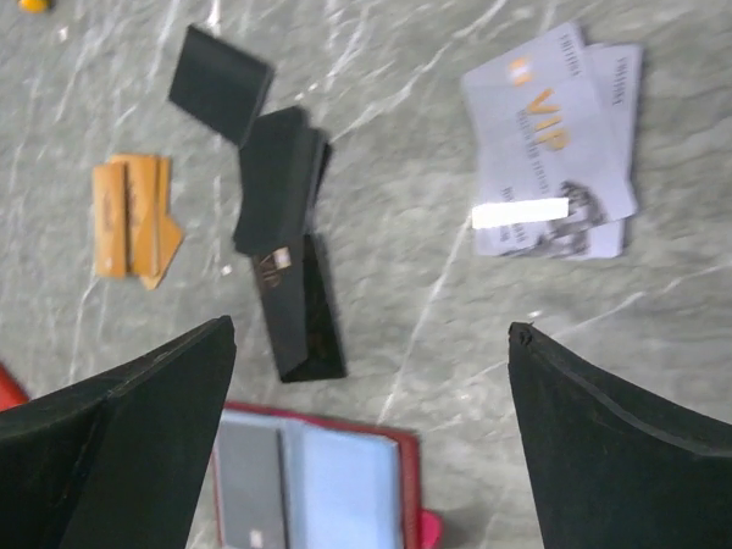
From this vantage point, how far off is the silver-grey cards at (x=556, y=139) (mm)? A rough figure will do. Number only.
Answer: 222
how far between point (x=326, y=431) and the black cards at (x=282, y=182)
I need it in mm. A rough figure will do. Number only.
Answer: 147
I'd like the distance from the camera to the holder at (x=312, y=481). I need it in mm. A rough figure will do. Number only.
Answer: 315
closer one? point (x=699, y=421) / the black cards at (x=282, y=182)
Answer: point (x=699, y=421)
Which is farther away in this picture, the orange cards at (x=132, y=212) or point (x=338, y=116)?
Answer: orange cards at (x=132, y=212)
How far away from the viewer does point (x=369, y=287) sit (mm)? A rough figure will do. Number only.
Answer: 292
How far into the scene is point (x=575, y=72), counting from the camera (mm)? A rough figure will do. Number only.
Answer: 216
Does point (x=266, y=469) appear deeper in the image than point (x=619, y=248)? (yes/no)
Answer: Yes
